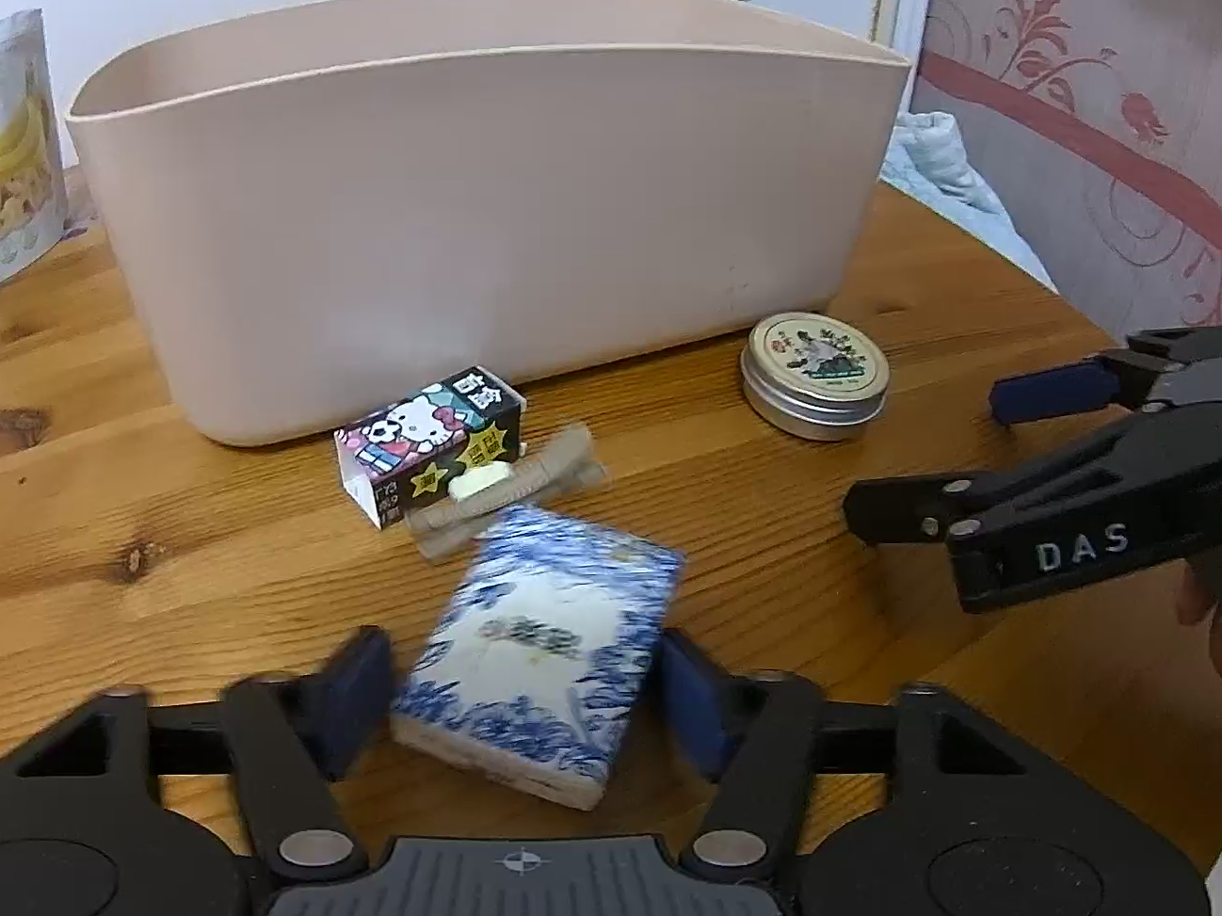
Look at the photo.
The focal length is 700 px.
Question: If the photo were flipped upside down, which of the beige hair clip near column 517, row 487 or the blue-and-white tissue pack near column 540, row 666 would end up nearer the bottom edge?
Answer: the beige hair clip

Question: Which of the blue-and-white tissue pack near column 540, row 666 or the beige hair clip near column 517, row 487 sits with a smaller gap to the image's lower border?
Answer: the blue-and-white tissue pack

